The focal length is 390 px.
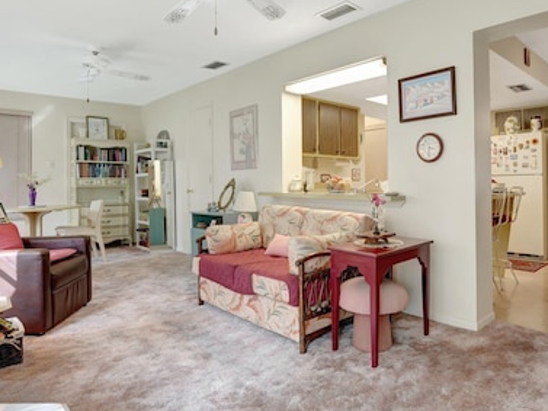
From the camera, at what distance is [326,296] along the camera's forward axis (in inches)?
110

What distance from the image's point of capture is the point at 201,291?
3.73 metres

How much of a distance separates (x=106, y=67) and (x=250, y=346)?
12.5ft

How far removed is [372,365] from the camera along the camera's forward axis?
232cm

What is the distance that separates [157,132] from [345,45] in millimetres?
4412

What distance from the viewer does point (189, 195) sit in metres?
6.27

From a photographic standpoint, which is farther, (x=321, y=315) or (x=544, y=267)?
(x=544, y=267)

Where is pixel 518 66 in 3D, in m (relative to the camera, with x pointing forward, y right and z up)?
(3.52, 2.44, 1.39)

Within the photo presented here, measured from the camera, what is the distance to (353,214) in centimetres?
336

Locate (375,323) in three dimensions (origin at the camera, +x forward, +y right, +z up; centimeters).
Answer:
(230, 61, -69)

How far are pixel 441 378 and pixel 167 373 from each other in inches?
61.1

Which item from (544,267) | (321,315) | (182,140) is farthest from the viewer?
(182,140)

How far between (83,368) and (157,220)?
14.0 ft

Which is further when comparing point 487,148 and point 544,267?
point 544,267

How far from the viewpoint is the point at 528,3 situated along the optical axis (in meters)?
2.22

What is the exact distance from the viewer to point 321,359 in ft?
8.16

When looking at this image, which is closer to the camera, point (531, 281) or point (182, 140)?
point (531, 281)

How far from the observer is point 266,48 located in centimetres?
419

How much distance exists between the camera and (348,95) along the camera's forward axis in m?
4.73

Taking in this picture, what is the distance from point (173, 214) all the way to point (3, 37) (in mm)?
3205

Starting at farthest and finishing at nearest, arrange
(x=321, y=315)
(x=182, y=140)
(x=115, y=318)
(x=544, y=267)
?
(x=182, y=140), (x=544, y=267), (x=115, y=318), (x=321, y=315)

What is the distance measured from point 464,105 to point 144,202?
5791 millimetres

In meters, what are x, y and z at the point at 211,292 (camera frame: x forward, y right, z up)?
(3.60, -0.51, -0.74)
